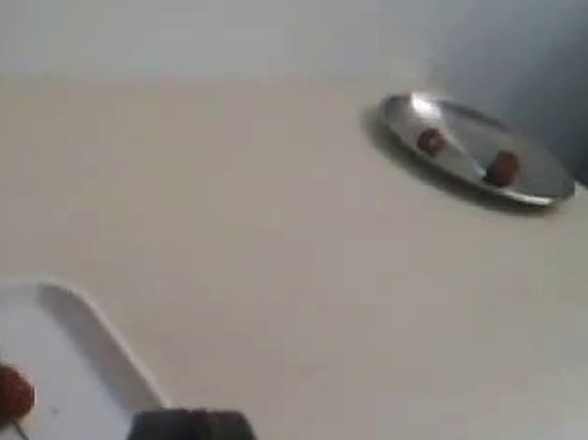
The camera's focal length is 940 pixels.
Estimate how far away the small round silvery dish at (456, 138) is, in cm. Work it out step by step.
Real size ≈ 19.7 cm
Opposite edges: (384, 103), (569, 195)
Size in the image = √((569 − 384)² + (195 − 103)²) = 207 px
Distance from the camera = focal length × real size / size in the image = 940 × 19.7 / 207 = 89.5 cm
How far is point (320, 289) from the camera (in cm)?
61.9
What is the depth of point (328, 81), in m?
0.964
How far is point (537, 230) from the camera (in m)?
0.813
